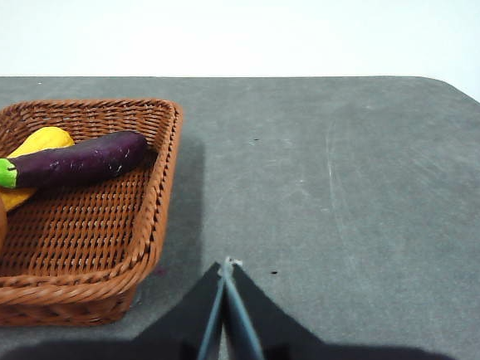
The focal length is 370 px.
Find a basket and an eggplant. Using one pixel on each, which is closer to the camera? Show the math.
Basket: pixel (83, 245), depth ≈ 29.5 cm
Eggplant: pixel (98, 159), depth ≈ 33.6 cm
Compare the depths: 29.5 < 33.6
Closer: basket
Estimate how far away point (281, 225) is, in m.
0.340
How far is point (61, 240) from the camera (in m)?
0.298
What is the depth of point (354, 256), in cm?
30.8
